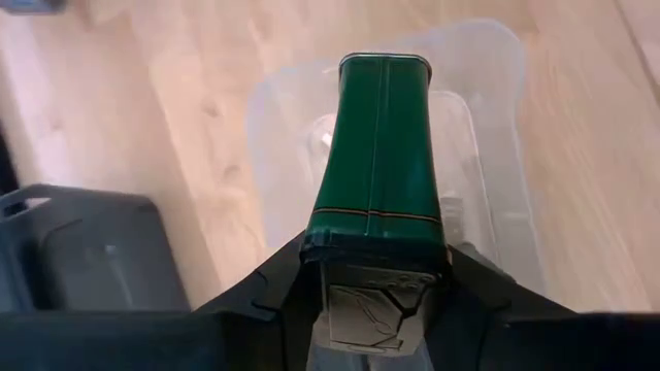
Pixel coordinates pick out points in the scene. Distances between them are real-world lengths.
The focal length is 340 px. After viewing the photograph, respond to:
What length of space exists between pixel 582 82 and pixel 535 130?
4.1cm

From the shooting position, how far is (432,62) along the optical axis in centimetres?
23.3

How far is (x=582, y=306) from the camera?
21.8cm

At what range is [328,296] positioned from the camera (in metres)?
0.083

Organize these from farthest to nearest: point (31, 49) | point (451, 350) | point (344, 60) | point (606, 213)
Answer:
point (31, 49) → point (606, 213) → point (344, 60) → point (451, 350)

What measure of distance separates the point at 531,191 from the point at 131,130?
0.312 meters

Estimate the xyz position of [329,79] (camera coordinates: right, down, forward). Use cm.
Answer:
(-0.3, -8.1, 24.7)

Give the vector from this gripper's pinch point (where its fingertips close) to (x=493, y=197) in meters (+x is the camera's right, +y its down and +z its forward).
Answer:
(0.100, -0.013, 0.118)

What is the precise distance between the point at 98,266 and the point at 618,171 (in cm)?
40.0

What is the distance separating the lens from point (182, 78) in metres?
0.269

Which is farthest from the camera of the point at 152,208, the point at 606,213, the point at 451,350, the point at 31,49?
the point at 31,49

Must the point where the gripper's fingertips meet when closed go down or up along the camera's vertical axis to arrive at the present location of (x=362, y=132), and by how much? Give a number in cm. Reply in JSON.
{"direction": "up", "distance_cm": 3.4}

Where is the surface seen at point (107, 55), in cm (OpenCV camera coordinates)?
(-19.1, -11.4, 28.1)

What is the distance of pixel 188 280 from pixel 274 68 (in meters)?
0.183

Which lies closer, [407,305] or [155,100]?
[407,305]

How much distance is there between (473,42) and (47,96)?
356 millimetres

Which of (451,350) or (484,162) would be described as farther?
(484,162)

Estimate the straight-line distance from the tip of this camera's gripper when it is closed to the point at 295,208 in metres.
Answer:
0.149

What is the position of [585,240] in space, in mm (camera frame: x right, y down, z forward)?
(166, 34, 217)

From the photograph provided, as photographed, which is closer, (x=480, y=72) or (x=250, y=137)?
(x=480, y=72)

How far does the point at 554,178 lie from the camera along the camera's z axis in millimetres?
220

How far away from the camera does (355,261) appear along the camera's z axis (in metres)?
0.073

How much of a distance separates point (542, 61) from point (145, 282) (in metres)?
0.309

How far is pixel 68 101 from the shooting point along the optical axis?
0.949 feet

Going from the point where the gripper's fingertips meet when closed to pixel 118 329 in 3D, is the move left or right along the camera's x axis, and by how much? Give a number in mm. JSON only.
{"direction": "left", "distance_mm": 33}

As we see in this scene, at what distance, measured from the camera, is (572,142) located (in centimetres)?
21.8

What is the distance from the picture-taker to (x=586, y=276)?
8.57 inches
